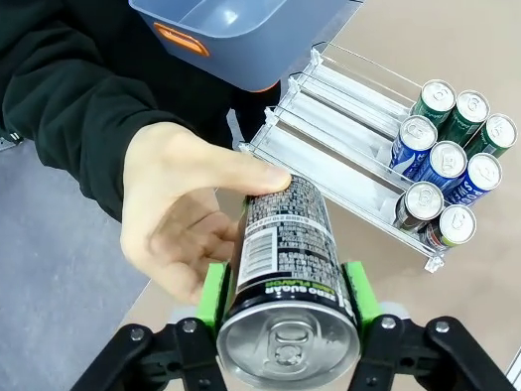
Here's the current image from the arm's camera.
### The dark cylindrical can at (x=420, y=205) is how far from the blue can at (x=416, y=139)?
88 millimetres

